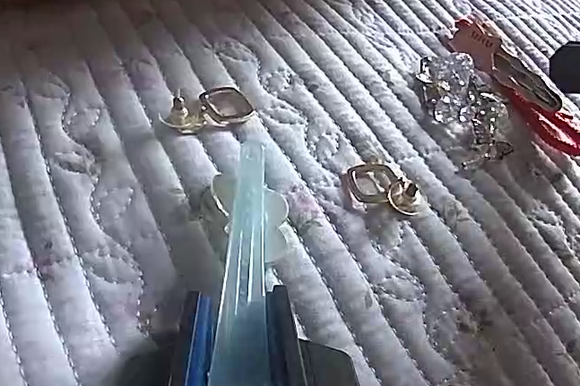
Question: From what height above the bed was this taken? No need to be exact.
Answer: Approximately 11cm

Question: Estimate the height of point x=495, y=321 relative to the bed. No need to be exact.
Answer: Approximately 0cm

